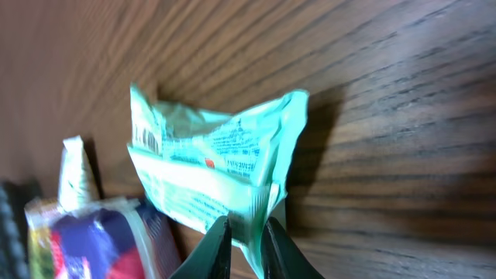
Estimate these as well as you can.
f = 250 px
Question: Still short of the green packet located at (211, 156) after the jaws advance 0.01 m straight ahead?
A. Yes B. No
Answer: A

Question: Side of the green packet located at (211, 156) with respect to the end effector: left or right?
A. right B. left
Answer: B

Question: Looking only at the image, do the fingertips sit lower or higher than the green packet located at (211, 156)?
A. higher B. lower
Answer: B

